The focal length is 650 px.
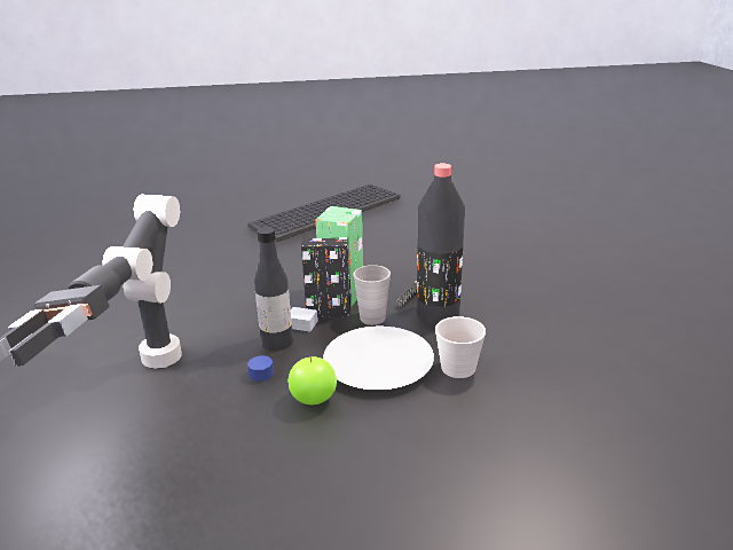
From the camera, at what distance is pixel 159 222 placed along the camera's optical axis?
1124 millimetres

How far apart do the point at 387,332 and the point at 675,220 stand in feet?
3.144

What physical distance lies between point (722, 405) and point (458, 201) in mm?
560

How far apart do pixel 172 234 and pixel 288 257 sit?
346mm

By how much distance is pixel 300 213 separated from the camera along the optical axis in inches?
69.47

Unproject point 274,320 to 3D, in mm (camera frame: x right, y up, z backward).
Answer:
(-166, -82, -1185)

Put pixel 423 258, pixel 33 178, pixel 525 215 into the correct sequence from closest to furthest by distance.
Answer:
pixel 423 258 → pixel 525 215 → pixel 33 178

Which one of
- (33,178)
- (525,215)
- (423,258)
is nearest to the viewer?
(423,258)

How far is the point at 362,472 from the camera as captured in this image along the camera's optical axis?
93.6 cm

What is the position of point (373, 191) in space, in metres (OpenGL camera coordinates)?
(0.023, 0.244, -1.909)

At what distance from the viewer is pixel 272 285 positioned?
115.3cm

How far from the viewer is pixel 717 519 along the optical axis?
84.0 centimetres

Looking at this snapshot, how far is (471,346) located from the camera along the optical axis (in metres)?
1.084

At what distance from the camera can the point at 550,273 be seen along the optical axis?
146.5cm

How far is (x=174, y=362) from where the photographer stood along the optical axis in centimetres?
118.3

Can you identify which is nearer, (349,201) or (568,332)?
(568,332)

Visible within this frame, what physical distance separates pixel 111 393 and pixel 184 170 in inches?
46.88

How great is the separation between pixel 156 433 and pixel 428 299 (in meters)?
0.546

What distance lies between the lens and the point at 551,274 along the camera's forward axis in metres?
1.460

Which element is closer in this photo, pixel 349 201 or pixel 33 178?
pixel 349 201

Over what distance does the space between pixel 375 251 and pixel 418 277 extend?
0.331 metres

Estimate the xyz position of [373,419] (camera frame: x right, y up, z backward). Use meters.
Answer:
(0.012, -0.231, -1.036)
